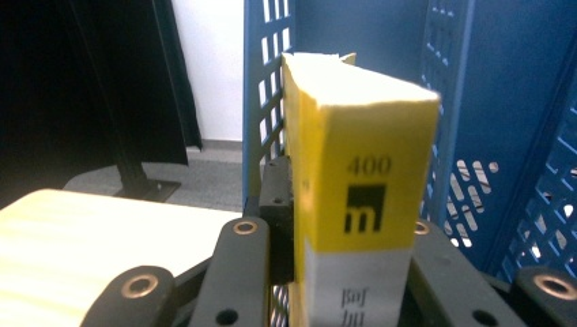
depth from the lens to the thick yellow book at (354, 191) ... 4.5 centimetres.
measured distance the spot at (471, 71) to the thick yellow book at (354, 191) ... 18.8 centimetres.
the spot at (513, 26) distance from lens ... 17.1 centimetres.
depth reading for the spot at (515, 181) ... 21.5 centimetres.
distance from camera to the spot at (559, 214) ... 17.2 centimetres.
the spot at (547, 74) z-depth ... 17.9 centimetres.
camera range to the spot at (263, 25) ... 13.8 centimetres.
